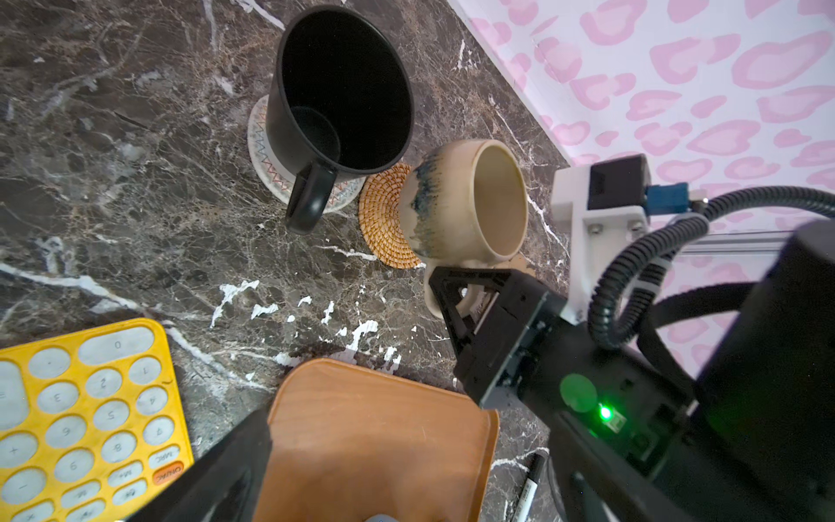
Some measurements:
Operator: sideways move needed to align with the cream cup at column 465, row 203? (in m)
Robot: 0.043 m right, approximately.
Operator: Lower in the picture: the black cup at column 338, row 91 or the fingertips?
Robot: In the picture, the fingertips appear lower than the black cup at column 338, row 91.
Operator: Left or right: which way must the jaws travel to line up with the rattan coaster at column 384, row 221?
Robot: Going by the photo, left.
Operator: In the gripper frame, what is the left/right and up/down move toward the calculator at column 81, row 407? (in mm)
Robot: The gripper should go 194 mm left and 65 mm down.
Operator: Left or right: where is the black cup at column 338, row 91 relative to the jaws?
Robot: I'd say left.
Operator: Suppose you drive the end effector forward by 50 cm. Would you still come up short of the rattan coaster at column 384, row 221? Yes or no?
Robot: No
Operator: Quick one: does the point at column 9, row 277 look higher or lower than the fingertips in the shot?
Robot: The point at column 9, row 277 is higher in the shot.
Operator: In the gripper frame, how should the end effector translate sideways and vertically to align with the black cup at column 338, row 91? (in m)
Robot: In the tool frame, pointing the fingers straight at the black cup at column 338, row 91 calls for a shift of 0.051 m left and 0.096 m up.
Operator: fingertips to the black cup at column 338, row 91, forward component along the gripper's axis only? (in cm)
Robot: That'd be 20.3 cm.
